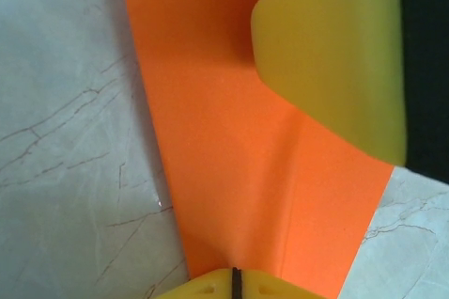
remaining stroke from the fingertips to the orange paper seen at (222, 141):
0.9 cm
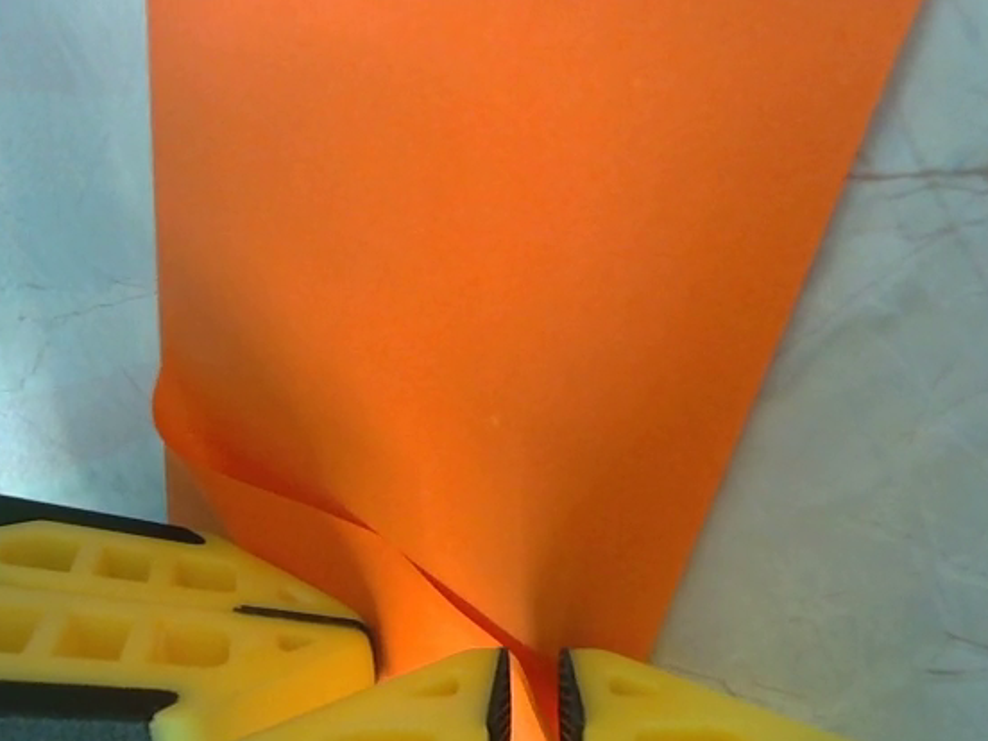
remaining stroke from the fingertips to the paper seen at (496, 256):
1.6 cm
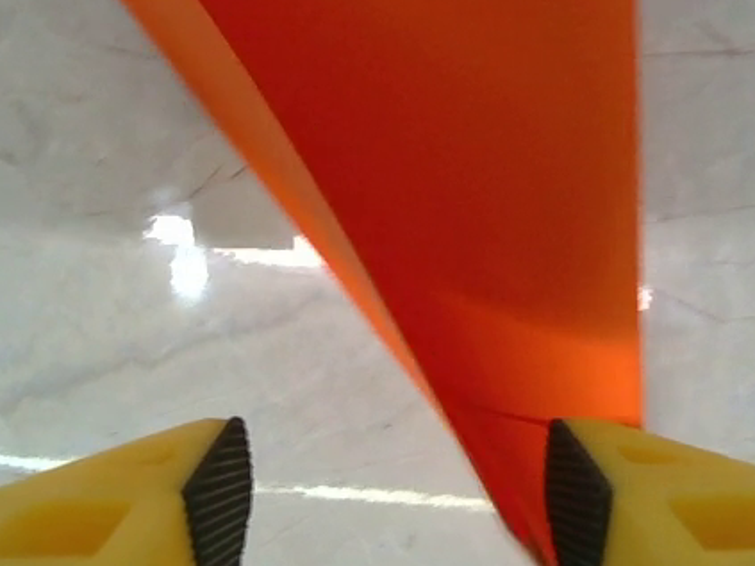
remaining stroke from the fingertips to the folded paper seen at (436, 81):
3.4 cm
